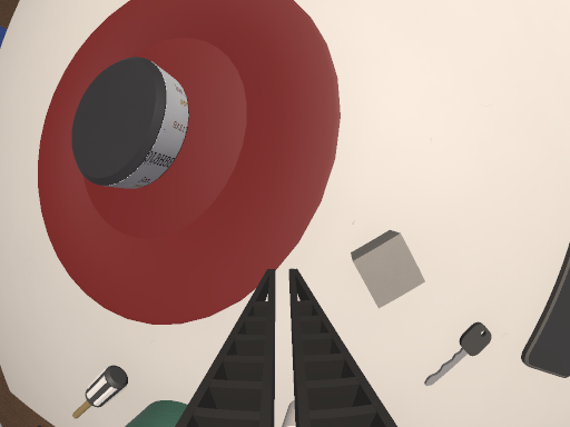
Along the camera's viewing axis, the block at (387,267) is 12 cm out.
The distance from the camera to the key at (469,347) is 13 cm.
The range from the camera to the plate at (220,166) is 16 cm.
